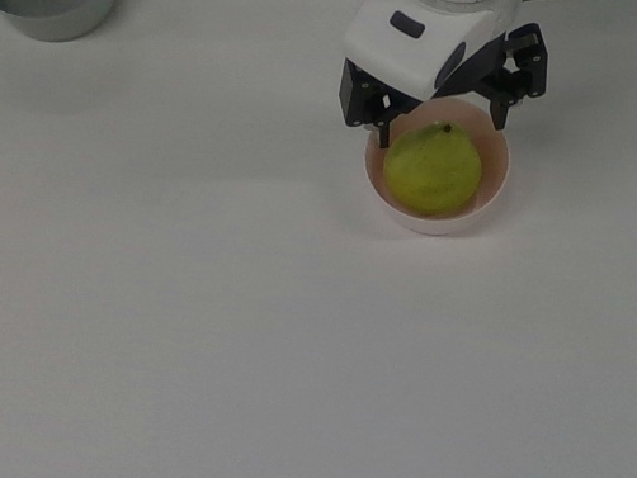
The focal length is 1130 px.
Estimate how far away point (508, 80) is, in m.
0.85
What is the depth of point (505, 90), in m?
0.84
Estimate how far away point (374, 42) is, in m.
0.68
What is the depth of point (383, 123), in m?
0.84
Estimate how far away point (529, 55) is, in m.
0.80
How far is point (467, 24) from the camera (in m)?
0.68
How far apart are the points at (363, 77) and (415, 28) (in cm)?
10.8
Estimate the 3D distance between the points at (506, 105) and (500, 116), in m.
0.01
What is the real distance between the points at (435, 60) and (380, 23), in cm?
4.1
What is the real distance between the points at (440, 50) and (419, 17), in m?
0.02
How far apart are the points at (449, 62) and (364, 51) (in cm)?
5.2
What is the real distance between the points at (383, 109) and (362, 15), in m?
0.14
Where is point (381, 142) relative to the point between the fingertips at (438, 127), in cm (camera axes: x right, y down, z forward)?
-4.3, 1.5, -2.3
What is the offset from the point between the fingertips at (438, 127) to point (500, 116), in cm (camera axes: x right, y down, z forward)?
4.8, -0.7, -1.6
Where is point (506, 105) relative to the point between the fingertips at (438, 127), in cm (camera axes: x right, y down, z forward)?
5.3, -1.3, -2.7
